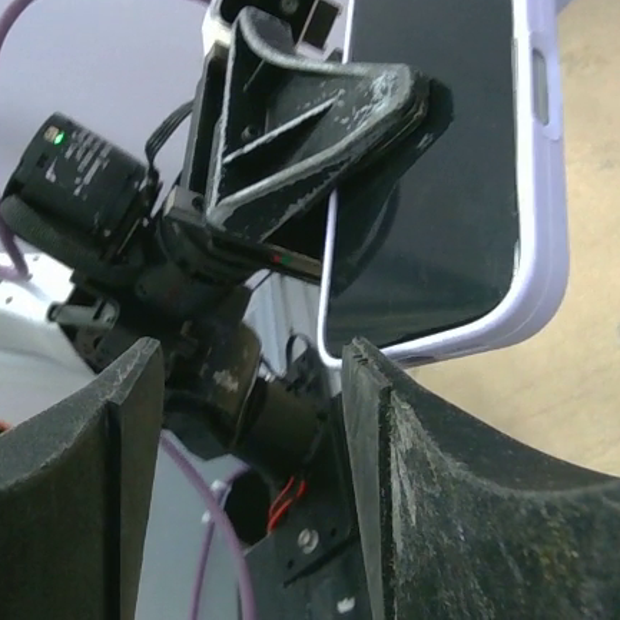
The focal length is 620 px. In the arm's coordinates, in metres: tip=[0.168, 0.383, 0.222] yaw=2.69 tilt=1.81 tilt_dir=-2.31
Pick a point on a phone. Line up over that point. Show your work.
Phone: at (443, 148)
Going straight down, the gripper lands: right of the image
Offset right in the image ≈ 0.062 m, ignoring height (the point only appears left of the landing spot because of the viewpoint)
Offset up in the image ≈ 0.020 m
Image right, in the arm's axes = (cos(yaw), sin(yaw)) = (cos(2.69), sin(2.69)) = (-0.900, 0.436)
Image up, in the arm's axes = (-sin(yaw), cos(yaw)) = (-0.436, -0.900)
Move = offset right * image right + offset up * image up = 0.062 * (-0.900, 0.436) + 0.020 * (-0.436, -0.900) = (-0.065, 0.009) m
New position = tip + move = (0.168, 0.383) + (-0.065, 0.009) = (0.103, 0.392) m
Length of the move = sqrt((-0.065)^2 + 0.009^2) = 0.066 m
Lined up to begin with (within 0.02 m)? 0.066 >= 0.02, so no
